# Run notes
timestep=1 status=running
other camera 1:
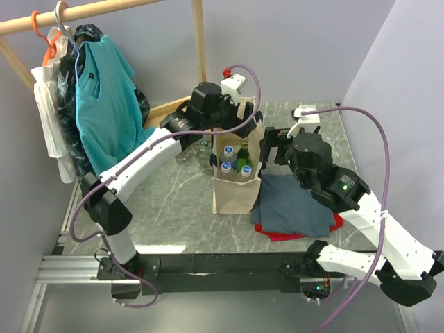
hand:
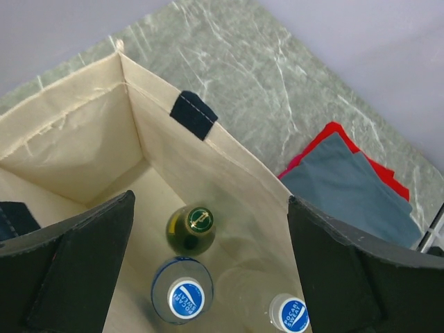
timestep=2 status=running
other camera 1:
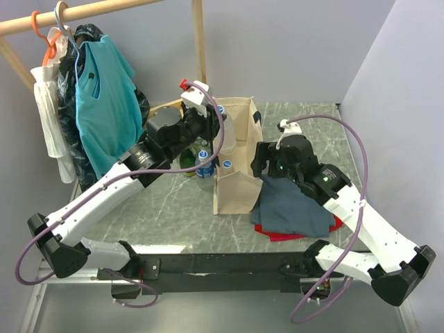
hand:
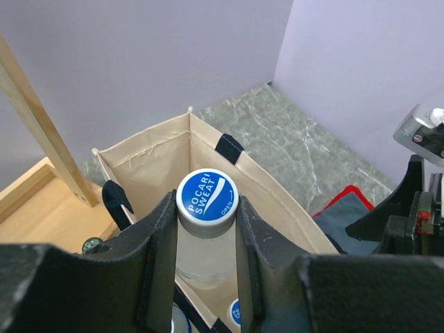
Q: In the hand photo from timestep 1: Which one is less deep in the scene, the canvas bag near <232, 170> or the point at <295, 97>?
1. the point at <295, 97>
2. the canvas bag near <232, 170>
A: 2. the canvas bag near <232, 170>
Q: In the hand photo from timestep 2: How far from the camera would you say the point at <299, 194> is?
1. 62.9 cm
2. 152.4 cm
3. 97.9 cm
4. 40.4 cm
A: 1. 62.9 cm
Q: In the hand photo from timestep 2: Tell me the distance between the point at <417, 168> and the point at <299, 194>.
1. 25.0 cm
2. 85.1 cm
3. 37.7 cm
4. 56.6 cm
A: 3. 37.7 cm
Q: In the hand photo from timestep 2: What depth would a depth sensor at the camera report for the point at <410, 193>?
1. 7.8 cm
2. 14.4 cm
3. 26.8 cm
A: 3. 26.8 cm
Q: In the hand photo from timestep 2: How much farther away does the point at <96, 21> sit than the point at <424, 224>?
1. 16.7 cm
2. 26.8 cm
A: 2. 26.8 cm
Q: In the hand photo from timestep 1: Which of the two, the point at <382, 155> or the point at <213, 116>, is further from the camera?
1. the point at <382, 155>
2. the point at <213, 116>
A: 1. the point at <382, 155>
